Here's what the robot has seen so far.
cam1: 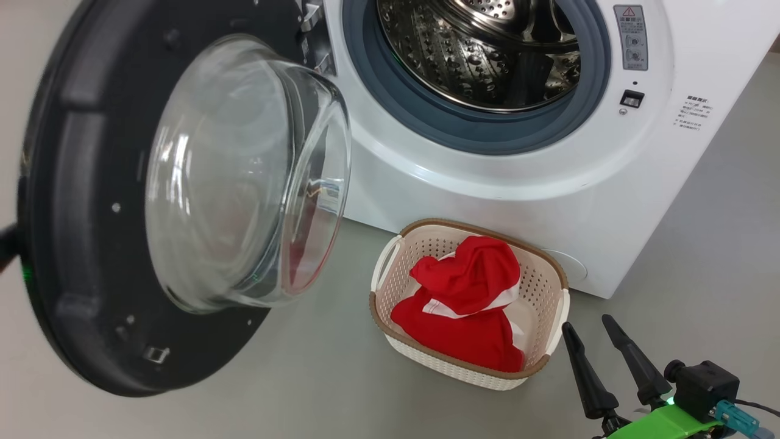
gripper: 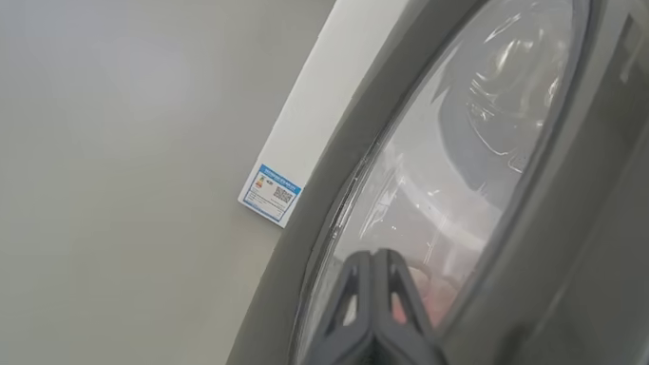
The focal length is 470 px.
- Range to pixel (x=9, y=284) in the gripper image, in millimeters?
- 633 millimeters.
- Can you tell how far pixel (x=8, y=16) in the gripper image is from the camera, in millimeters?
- 840 millimeters.
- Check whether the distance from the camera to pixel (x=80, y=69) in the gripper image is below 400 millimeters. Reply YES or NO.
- NO.
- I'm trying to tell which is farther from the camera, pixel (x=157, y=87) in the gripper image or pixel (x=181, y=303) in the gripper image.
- Pixel (x=157, y=87) in the gripper image.
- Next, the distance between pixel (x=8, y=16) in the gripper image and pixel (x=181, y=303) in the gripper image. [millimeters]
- 586 millimeters.
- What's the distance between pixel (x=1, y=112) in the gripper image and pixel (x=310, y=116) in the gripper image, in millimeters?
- 514 millimeters.
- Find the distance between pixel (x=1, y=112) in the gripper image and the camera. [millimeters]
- 748 millimeters.
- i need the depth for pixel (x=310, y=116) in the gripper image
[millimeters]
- 550 millimeters.
